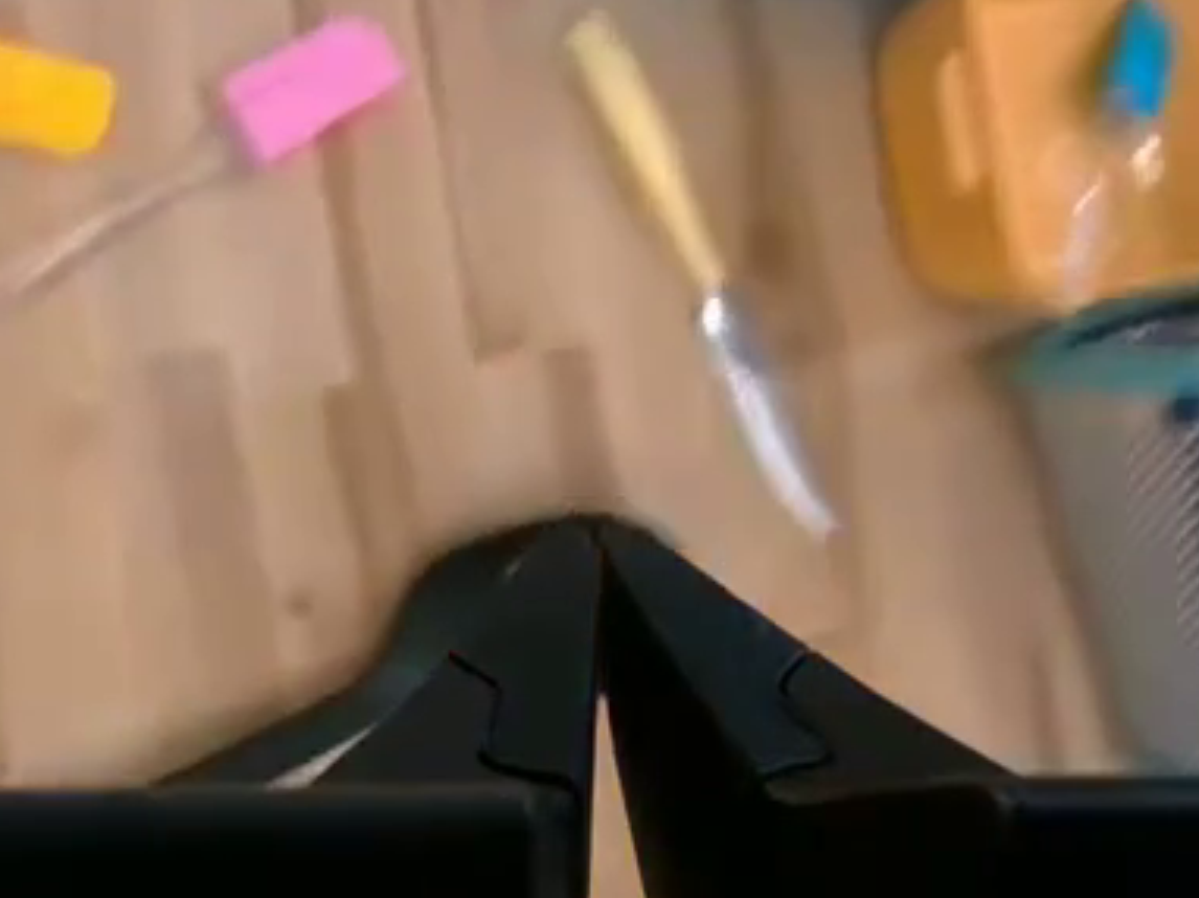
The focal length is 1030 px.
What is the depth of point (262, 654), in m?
0.35
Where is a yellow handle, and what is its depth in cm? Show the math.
Location: (610, 70)
Edge pixels: (582, 19), (721, 283)
Span in pixels = √((721 − 582)² + (283 − 19)²) = 298 px
Physical span ≈ 10.9 cm
Depth = focal length × physical span / span in pixels = 1030 × 10.9 / 298 = 37.7 cm
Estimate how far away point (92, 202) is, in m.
0.34
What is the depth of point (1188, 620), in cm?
34.2
